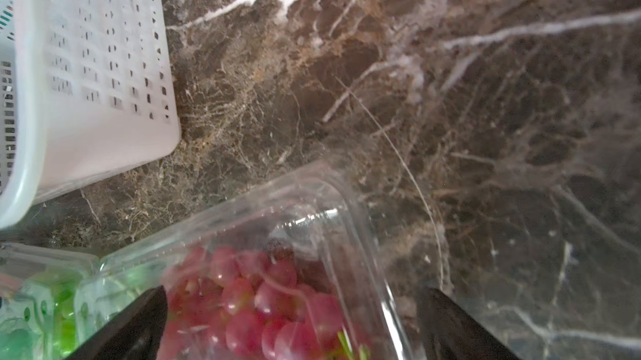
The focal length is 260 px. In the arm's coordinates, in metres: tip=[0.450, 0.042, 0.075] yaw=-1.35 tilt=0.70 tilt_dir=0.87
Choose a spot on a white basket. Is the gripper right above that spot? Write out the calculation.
White basket: pixel (49, 55)
Where the gripper would land: (338, 256)
Gap right in the image: about -0.092 m
Gap up in the image: about 0.090 m
Image right, in the arm's axes = (cos(yaw), sin(yaw)) = (cos(-1.35), sin(-1.35)) = (0.219, -0.976)
Image up, in the arm's axes = (-sin(yaw), cos(yaw)) = (0.976, 0.219)
Move = gap right * image right + gap up * image up = -0.092 * (0.219, -0.976) + 0.090 * (0.976, 0.219) = (0.068, 0.110) m
New position = tip + move = (0.450, 0.042) + (0.068, 0.110) = (0.518, 0.152) m
Distance to move = sqrt(0.068^2 + 0.110^2) = 0.129 m
Lined up (within 0.02 m)? 0.129 >= 0.02, so no
